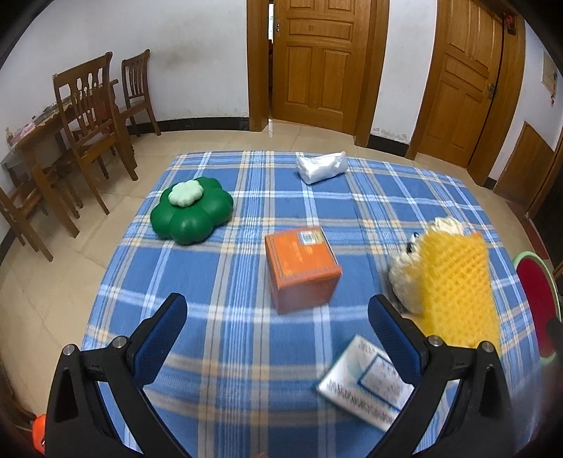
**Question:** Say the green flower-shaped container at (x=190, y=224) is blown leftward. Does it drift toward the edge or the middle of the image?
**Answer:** The edge

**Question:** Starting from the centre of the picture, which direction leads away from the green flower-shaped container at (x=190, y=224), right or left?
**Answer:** Right

